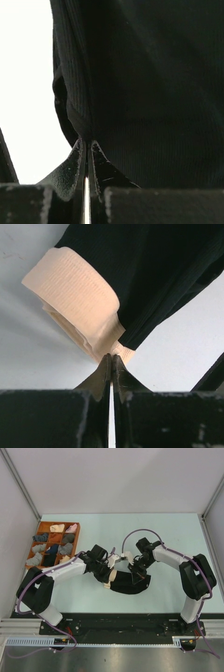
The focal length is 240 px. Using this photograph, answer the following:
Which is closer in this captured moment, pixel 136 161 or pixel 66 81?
pixel 66 81

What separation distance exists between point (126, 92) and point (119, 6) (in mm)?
58

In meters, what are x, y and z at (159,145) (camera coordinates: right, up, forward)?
(0.034, -0.025, 0.176)

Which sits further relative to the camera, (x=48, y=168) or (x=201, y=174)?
(x=48, y=168)

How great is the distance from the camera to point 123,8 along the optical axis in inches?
6.30

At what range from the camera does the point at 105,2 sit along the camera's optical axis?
0.534 ft

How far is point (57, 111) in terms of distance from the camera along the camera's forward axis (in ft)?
0.647

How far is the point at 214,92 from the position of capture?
15.2 centimetres

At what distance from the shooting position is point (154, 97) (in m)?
0.169

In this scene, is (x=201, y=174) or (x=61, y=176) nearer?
(x=61, y=176)

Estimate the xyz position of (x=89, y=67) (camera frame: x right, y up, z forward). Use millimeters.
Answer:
(-17, 32, 174)

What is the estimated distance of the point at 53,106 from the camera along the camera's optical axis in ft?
0.701

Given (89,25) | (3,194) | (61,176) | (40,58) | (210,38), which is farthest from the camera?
(40,58)

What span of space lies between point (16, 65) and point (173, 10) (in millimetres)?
147

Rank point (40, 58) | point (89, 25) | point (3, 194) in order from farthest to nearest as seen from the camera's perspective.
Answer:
point (40, 58) > point (89, 25) > point (3, 194)

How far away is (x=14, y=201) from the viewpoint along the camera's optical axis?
0.032 meters

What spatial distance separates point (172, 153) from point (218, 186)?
0.037 metres

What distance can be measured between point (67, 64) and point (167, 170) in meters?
0.103

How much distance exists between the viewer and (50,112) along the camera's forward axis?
217 millimetres

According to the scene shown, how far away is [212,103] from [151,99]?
0.128 ft

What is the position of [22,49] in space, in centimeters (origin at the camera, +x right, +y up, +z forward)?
(-8.1, 5.7, 21.0)

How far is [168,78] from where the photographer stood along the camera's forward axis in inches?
6.32

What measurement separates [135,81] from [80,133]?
2.15 inches
